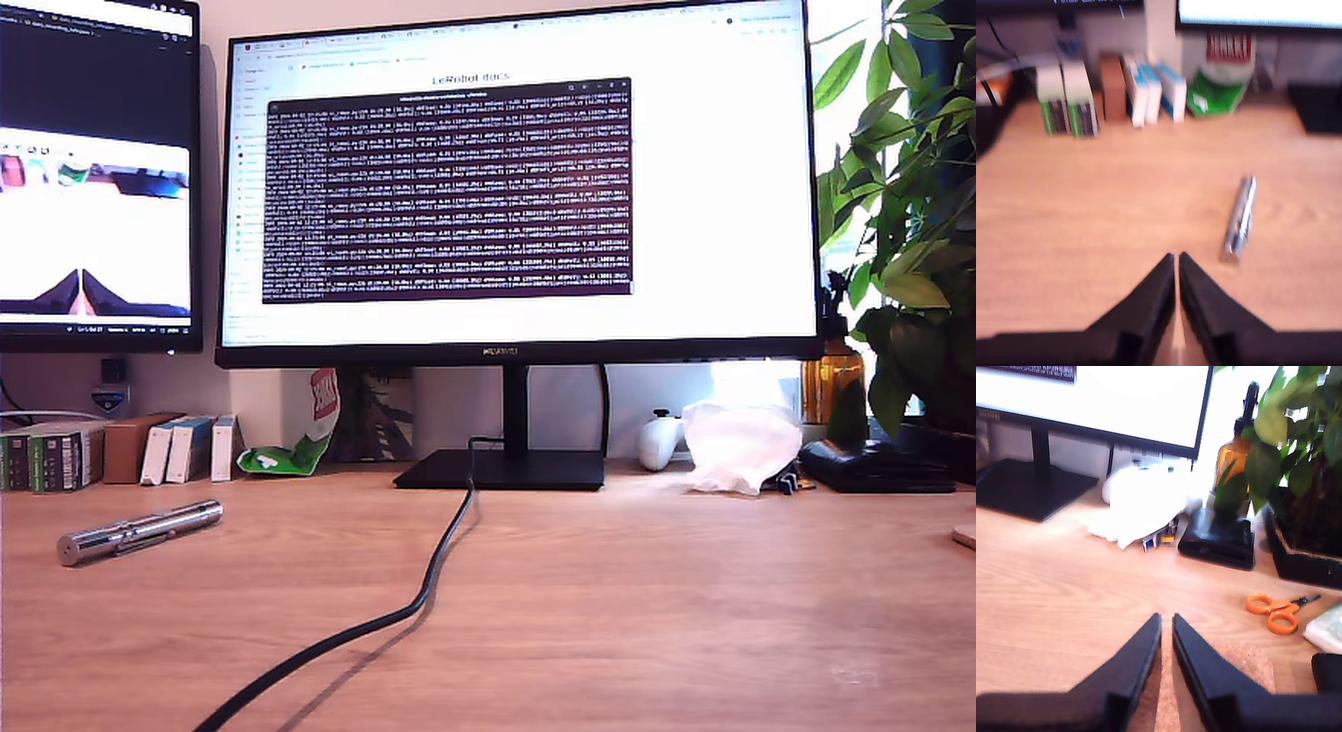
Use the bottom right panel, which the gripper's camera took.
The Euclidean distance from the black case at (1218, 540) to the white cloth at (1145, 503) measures 10.5cm.
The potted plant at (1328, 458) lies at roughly 32.4cm from the camera.
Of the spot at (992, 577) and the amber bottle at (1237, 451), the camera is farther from the amber bottle at (1237, 451).
